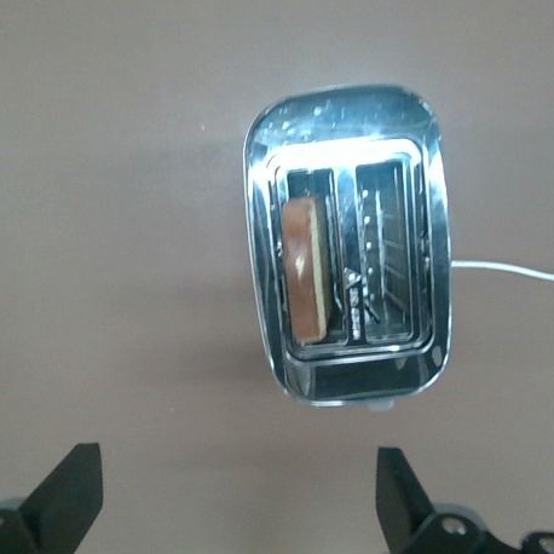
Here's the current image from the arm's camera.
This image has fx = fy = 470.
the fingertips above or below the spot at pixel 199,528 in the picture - Above
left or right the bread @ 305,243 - Right
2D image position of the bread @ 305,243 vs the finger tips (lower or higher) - Higher
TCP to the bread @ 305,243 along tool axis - 16.3 cm
